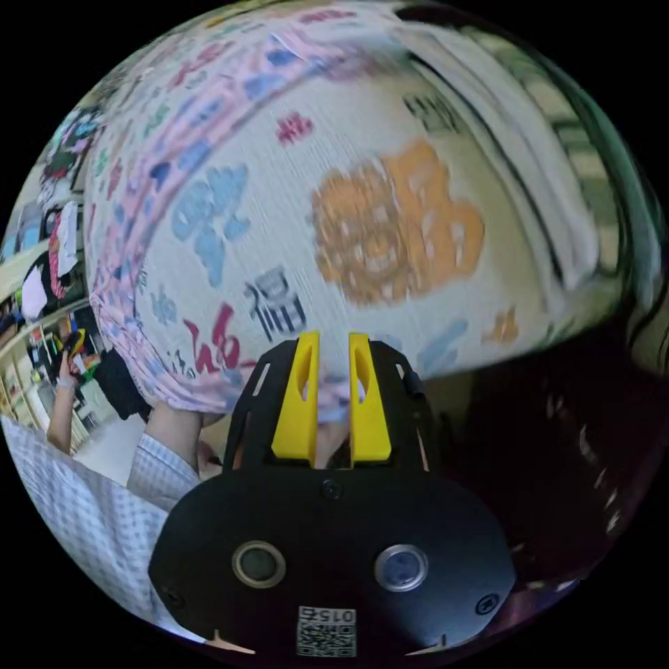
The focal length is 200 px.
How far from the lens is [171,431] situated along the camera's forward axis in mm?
467

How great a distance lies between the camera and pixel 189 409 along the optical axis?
0.512m

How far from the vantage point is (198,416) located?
0.547 meters
